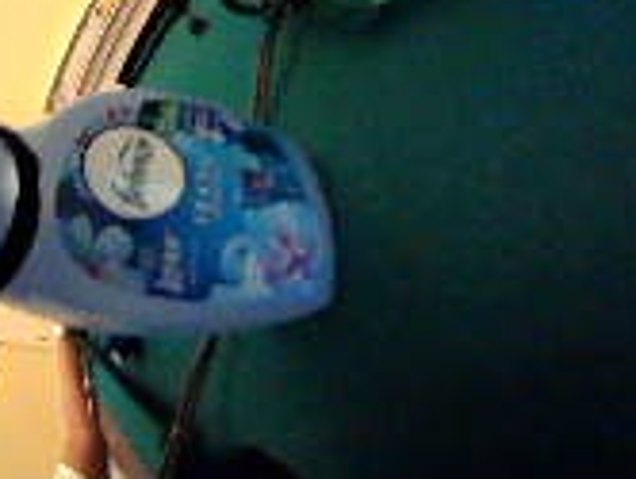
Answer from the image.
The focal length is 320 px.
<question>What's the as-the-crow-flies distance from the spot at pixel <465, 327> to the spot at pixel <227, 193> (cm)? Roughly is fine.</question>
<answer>Close to 9 cm.</answer>
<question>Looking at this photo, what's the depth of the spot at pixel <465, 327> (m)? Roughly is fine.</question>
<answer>Around 0.09 m.</answer>
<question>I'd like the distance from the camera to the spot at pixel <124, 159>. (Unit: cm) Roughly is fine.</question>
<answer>8 cm, roughly.</answer>
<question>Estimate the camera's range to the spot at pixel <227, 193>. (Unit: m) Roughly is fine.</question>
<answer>0.10 m from the camera.</answer>
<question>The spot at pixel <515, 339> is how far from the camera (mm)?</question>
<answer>It's roughly 81 mm from the lens.</answer>
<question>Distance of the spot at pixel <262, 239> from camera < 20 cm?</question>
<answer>Yes.</answer>
